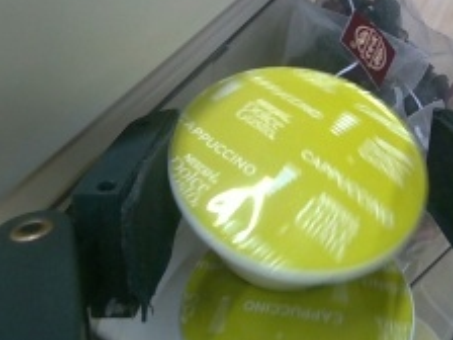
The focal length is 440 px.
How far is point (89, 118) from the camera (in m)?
0.077
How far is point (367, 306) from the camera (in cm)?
9.9
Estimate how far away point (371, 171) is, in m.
0.082
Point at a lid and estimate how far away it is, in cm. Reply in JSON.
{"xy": [300, 168], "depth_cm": 8.0}
